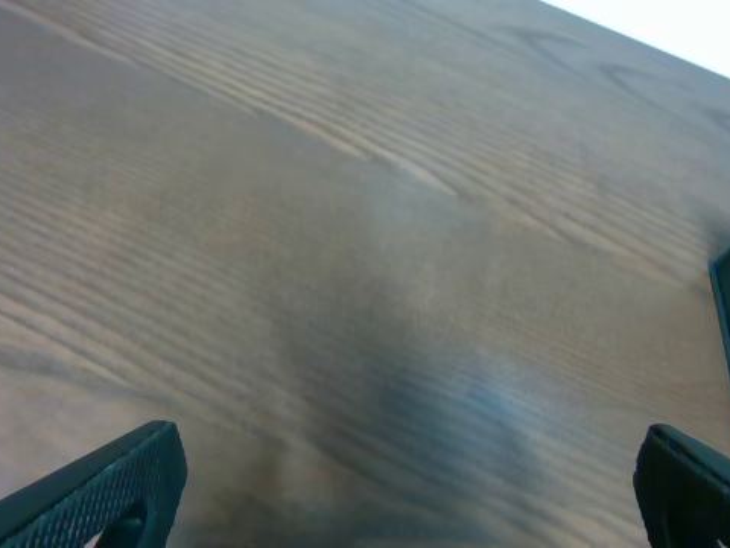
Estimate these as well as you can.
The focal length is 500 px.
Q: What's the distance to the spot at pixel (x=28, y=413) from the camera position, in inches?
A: approx. 7.6 inches
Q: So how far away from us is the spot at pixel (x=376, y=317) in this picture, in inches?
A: approx. 9.6 inches
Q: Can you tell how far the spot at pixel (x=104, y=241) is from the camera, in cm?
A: approx. 24.3 centimeters
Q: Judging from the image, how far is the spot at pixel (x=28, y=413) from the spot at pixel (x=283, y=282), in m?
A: approx. 0.112 meters
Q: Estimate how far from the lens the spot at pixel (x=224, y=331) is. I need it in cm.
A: approx. 22.6 centimeters
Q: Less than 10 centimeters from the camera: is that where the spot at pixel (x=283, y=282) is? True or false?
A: false
